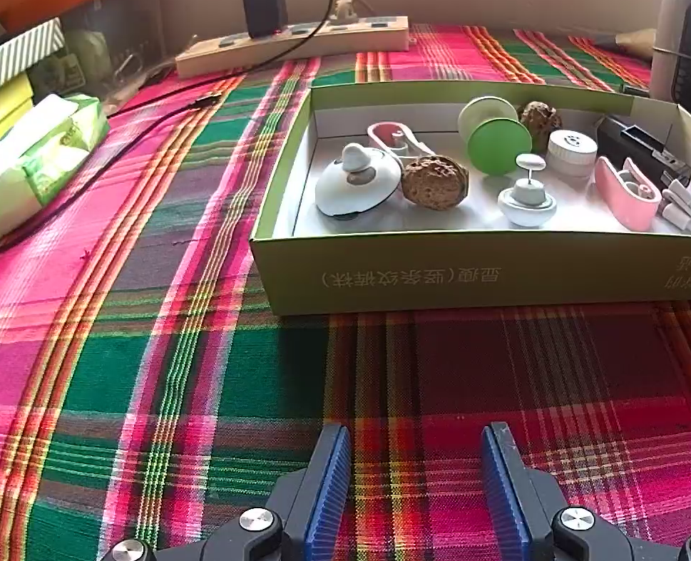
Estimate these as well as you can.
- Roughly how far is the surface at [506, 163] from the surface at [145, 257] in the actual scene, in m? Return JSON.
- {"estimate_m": 0.187}
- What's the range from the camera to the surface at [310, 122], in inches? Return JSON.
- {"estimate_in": 9.4}
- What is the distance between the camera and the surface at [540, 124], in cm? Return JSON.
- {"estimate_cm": 21.4}
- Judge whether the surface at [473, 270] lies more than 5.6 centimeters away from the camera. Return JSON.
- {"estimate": true}
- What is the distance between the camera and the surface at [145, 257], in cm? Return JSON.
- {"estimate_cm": 20.5}
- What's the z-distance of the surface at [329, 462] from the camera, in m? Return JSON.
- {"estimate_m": 0.096}
